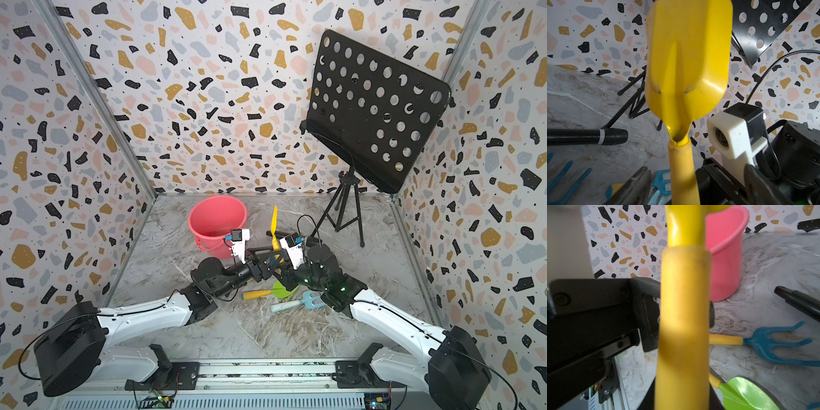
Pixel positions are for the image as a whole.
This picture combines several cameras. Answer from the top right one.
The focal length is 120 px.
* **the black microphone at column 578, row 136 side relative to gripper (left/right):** left
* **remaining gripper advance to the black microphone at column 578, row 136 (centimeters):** 14.4
